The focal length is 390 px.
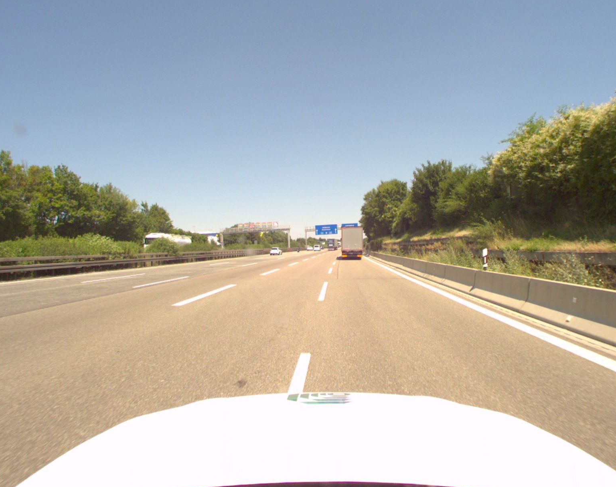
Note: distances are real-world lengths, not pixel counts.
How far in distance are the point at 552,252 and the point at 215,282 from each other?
13.3 m

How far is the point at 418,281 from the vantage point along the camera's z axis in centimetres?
1772

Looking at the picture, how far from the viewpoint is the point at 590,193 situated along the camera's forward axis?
39.2 ft

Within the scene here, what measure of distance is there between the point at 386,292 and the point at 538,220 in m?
6.33

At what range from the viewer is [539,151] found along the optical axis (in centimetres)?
1352

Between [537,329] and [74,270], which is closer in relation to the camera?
[537,329]

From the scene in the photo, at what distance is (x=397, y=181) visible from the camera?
5833 centimetres

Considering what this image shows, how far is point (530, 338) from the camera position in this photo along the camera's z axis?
646 cm

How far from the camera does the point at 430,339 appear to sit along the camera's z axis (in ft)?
21.3

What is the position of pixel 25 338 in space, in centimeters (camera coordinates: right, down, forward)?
(-504, 167, 700)

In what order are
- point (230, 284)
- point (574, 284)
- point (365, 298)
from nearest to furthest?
1. point (574, 284)
2. point (365, 298)
3. point (230, 284)

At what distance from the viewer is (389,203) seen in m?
56.3

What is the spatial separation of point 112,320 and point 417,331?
6541 millimetres

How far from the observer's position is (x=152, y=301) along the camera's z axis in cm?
1171

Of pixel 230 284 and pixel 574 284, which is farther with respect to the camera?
pixel 230 284

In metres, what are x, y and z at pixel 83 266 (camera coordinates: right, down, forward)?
(-14.26, 1.41, 24.89)

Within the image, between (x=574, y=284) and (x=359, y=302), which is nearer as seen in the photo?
(x=574, y=284)

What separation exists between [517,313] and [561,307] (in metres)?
1.39

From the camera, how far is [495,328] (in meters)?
7.32

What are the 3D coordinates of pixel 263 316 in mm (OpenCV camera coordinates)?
(-1027, 1662, 8972)

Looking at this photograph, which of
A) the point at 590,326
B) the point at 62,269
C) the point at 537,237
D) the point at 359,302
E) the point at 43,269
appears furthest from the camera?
the point at 62,269

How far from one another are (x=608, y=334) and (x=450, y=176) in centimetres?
2108

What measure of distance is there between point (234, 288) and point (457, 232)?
12718 millimetres
